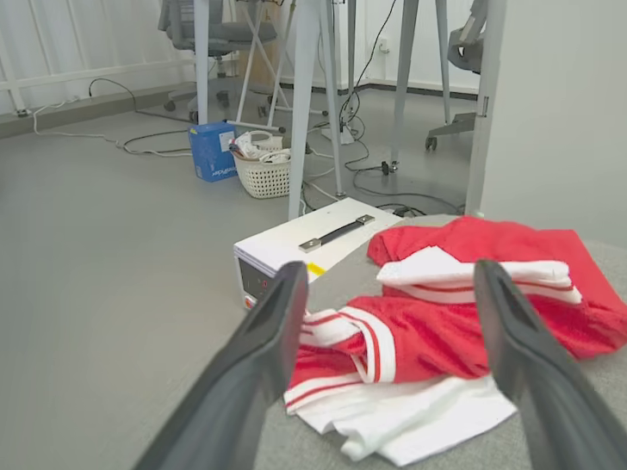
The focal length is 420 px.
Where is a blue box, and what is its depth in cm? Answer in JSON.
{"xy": [211, 136], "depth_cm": 152.9}
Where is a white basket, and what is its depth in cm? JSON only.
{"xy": [264, 176], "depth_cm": 141.4}
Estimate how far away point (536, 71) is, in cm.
63.8
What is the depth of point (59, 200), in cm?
152.7
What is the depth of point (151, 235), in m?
1.278
